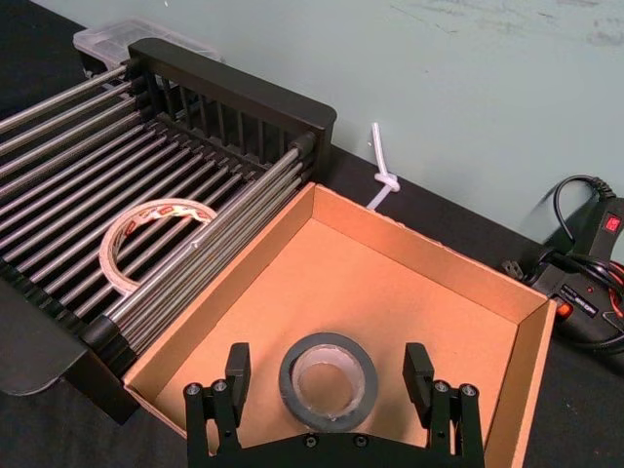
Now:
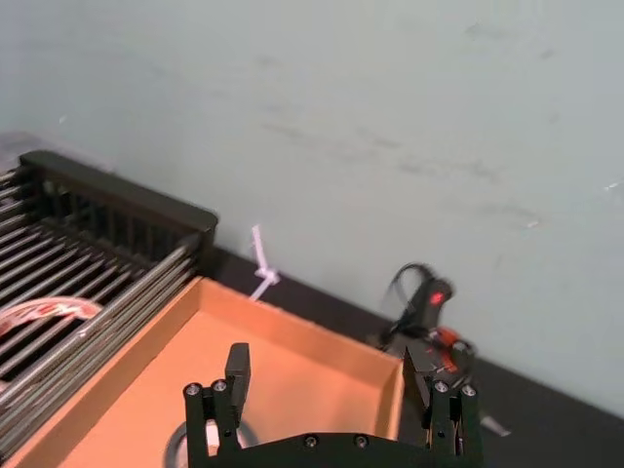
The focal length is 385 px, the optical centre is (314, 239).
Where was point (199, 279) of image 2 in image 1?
[312, 185]
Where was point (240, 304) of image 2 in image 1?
[356, 215]
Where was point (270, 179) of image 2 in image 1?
[398, 64]
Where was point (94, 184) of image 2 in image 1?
[201, 75]
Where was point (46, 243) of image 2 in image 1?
[161, 141]
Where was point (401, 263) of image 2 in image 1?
[561, 176]
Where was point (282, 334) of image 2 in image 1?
[403, 252]
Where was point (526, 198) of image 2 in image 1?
out of view
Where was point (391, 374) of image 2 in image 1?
[536, 311]
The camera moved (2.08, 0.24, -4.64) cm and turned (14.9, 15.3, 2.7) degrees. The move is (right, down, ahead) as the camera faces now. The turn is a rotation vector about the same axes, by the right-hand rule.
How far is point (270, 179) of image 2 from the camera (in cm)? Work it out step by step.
Same point in image 1: (398, 64)
Lens distortion: small
With the camera's turn undone = (398, 64) rotated by (-14.9, -15.3, -2.7) degrees = (286, 176)
Parallax in x = 286 − 270 = 16 px
Pixels from centre = 286 − 314 = -28 px
Depth = (focal length × move right − pixels from centre × move ahead) / parallax = (385 × 2.08 − (-28) × (-4.64)) / 16 = (800.8 − 129.92) / 16 = 670.88 / 16 = 41.9 cm
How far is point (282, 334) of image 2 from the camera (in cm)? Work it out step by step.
Same point in image 1: (403, 252)
Lens distortion: small
With the camera's turn undone = (403, 252) rotated by (-14.9, -15.3, -2.7) degrees = (303, 352)
Parallax in x = 303 − 282 = 21 px
Pixels from centre = 303 − 314 = -11 px
Depth = (focal length × move right − pixels from centre × move ahead) / parallax = (385 × 2.08 − (-11) × (-4.64)) / 21 = (800.8 − 51.04) / 21 = 749.76 / 21 = 35.7 cm
